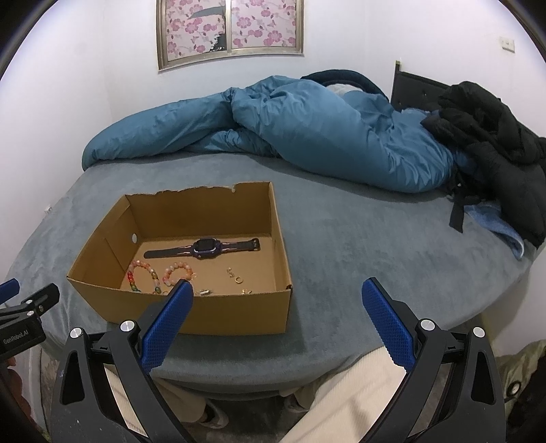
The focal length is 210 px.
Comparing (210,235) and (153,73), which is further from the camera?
(153,73)

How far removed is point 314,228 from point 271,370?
11.29 inches

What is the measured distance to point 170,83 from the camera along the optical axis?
147.8 cm

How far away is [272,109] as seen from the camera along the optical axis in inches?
21.03

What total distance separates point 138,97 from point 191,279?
7.160 ft

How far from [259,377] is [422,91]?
1539mm

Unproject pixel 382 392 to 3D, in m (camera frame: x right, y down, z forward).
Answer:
(0.132, 0.217, 0.182)

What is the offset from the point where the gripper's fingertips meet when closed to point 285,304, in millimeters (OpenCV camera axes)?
(5, 46, 75)

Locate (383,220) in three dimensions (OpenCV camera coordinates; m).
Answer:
(0.245, -0.008, 0.455)

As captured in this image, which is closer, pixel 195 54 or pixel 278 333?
pixel 278 333

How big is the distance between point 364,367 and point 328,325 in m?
0.085

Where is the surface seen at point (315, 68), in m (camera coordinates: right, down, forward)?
(0.337, -1.442, 1.548)

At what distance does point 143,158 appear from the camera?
30.17 inches

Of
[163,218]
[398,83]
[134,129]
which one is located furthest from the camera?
[398,83]

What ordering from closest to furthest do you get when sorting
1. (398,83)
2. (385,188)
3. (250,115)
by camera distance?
(385,188) < (250,115) < (398,83)

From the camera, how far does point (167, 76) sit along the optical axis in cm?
142.6

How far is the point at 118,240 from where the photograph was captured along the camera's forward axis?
31.0 centimetres

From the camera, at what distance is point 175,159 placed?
73.8 cm

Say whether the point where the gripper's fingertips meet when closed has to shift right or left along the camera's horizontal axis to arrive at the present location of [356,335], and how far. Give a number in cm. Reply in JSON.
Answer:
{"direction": "right", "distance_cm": 10.6}

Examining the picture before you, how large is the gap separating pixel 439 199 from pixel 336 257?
466mm

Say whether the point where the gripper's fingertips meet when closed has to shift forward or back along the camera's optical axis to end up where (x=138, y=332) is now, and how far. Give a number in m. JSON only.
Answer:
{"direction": "back", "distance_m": 0.068}

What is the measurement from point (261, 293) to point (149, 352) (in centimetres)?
13.4

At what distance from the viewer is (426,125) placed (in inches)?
23.12

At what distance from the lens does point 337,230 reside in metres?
0.430

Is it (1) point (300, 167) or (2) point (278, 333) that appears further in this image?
(1) point (300, 167)

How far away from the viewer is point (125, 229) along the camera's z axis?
33.1 centimetres

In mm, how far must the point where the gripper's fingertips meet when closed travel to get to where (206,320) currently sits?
142
